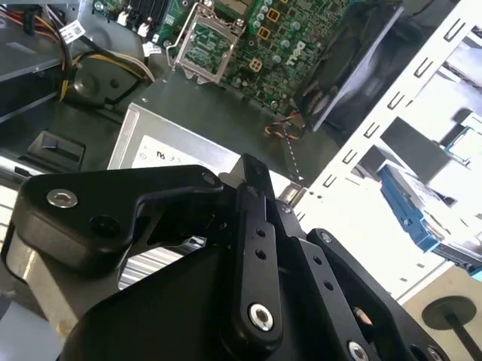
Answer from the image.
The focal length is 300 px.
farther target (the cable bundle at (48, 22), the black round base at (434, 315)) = black round base
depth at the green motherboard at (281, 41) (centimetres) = 31.0
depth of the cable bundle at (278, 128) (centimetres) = 30.2
